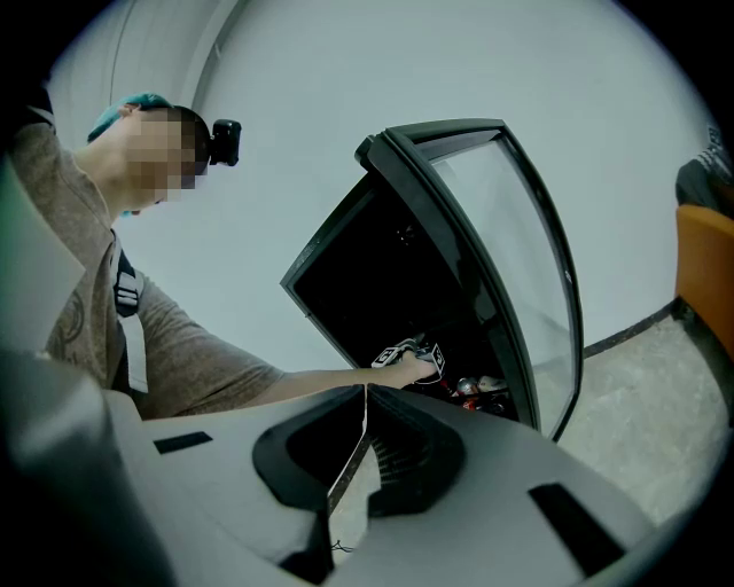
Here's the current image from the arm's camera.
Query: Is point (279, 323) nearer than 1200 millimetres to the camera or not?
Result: Yes.
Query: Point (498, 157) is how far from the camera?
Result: ~260 millimetres.
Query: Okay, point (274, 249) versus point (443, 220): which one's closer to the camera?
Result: Point (443, 220).
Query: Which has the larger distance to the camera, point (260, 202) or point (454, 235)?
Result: Point (260, 202).
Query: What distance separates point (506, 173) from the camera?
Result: ~280 millimetres.
